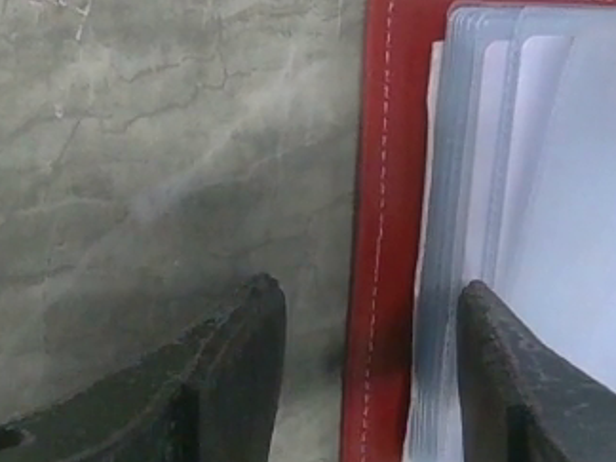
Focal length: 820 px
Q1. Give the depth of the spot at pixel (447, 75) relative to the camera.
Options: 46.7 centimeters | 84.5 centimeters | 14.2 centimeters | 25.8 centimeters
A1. 14.2 centimeters

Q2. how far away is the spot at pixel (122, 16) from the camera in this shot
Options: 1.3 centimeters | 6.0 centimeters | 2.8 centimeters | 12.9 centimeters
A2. 12.9 centimeters

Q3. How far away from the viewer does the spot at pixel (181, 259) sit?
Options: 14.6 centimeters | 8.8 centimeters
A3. 14.6 centimeters

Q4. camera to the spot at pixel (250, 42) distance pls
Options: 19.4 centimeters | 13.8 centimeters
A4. 13.8 centimeters

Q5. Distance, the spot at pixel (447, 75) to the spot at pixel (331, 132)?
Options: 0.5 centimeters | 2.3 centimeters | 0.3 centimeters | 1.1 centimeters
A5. 2.3 centimeters

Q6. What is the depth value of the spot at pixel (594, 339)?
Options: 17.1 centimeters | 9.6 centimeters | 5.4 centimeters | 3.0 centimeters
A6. 17.1 centimeters

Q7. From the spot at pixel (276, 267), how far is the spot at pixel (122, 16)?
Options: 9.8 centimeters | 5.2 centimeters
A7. 5.2 centimeters

